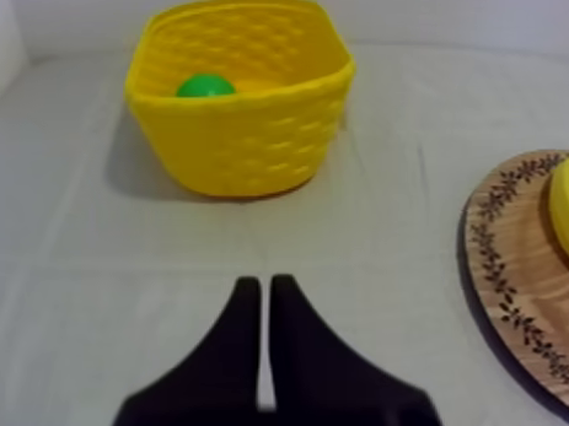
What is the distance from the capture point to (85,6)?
2.075 ft

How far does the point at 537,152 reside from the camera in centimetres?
45.4

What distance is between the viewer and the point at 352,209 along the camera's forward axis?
42.9 centimetres

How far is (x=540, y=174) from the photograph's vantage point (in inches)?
17.03

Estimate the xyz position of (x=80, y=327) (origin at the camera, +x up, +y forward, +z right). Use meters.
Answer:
(-0.090, 0.338, -0.158)

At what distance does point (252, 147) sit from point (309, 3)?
0.687ft

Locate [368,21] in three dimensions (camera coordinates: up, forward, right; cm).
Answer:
(28.6, 66.3, 12.7)

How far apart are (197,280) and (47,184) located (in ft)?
0.73

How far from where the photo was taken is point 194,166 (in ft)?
1.32

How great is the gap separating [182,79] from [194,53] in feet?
0.11

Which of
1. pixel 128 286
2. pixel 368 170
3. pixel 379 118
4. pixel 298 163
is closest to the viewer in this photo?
pixel 128 286

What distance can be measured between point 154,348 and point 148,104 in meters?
0.18

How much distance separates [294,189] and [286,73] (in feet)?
0.58

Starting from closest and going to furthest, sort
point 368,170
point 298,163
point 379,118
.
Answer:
point 298,163
point 368,170
point 379,118

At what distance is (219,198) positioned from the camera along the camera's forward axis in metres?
0.44

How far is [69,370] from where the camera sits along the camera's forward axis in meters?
0.31

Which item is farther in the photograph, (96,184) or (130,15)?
(130,15)

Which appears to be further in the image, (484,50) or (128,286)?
(484,50)

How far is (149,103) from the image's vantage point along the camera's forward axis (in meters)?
0.35

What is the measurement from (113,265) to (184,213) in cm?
8.4

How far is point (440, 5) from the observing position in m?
0.64

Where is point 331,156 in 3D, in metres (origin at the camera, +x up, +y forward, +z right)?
(0.059, 0.491, 0.049)

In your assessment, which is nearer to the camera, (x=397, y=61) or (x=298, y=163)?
(x=298, y=163)
